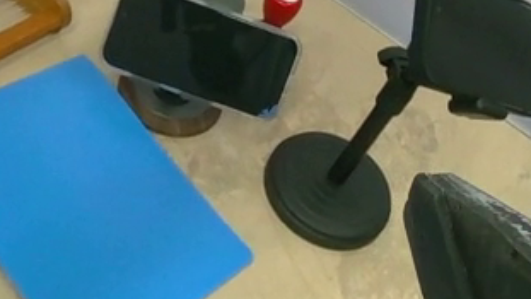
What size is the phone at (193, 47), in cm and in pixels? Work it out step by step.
Physical size ~ 14.2 cm
Edges: (114, 21), (285, 79)
Apparent size = sqrt((285 - 114)**2 + (79 - 21)**2) = 181 px
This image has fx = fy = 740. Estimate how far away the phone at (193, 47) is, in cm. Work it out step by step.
Distance from the camera = focal length * physical size / apparent size = 740 * 14.2 / 181 = 58.1 cm
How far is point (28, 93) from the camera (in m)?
0.59
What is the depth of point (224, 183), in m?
0.60
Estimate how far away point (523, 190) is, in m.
0.71
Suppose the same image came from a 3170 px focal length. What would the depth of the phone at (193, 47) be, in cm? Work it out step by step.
Distance from the camera = focal length * physical size / apparent size = 3170 * 14.2 / 181 = 248.7 cm
